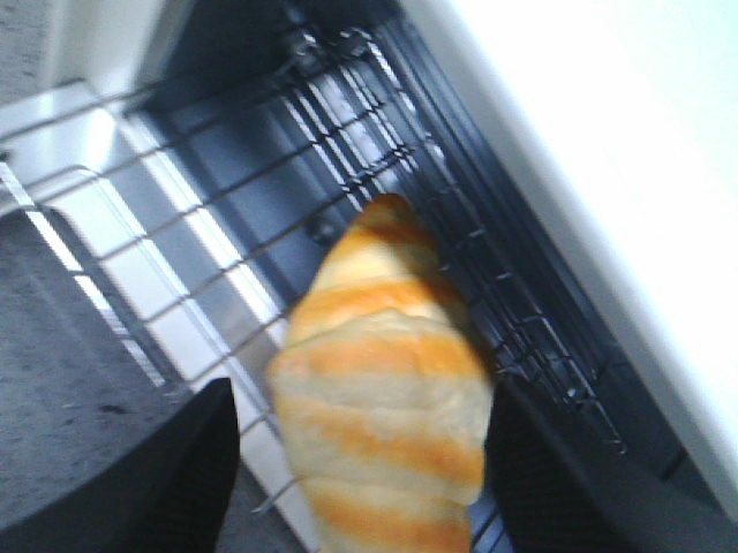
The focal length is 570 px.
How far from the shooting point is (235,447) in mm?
86

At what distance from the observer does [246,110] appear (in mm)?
263

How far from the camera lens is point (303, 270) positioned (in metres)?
0.255

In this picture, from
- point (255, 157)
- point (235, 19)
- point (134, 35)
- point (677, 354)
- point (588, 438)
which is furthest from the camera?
point (255, 157)

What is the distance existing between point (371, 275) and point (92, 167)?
0.115 m

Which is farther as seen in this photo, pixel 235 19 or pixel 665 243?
pixel 235 19

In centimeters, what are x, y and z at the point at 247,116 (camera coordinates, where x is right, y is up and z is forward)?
(-5.4, 6.7, 26.2)

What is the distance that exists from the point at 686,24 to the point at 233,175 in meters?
0.174

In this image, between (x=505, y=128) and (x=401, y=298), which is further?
(x=401, y=298)

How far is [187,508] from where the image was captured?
0.226 ft

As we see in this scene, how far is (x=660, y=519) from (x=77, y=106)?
0.223 meters

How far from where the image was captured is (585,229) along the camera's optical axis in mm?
102

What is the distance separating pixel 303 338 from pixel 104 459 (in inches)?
4.39

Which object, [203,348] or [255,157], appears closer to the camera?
[203,348]

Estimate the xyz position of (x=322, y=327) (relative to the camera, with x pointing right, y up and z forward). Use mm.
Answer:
(-13, -20, 175)

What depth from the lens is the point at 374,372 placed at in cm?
16.7

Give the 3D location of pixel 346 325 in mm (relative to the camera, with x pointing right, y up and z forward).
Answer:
(-6, -19, 172)

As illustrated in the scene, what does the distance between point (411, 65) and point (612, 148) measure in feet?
0.754

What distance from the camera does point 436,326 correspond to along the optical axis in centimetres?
17.8

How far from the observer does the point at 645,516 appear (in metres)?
0.068

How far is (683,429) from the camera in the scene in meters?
0.114

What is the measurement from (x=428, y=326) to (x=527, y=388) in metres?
0.074

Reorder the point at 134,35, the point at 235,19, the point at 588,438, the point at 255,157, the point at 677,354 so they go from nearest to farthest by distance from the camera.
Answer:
1. the point at 588,438
2. the point at 677,354
3. the point at 134,35
4. the point at 235,19
5. the point at 255,157
